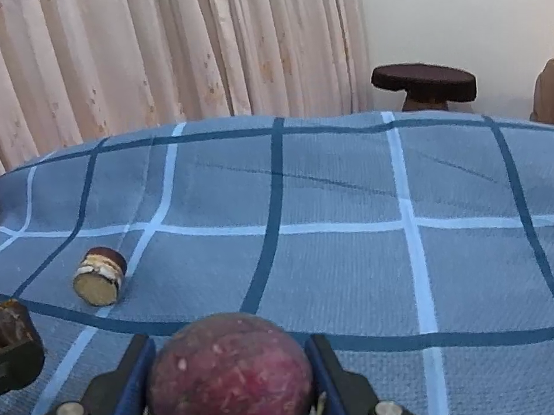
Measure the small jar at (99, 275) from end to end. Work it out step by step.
Actual size ~ 4.2 cm
Endpoints: (90, 304), (109, 248)
Apparent size = sqrt((109 - 90)**2 + (304 - 248)**2) = 59 px
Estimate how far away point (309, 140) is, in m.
0.297
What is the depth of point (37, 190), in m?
0.396
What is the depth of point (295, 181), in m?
0.293
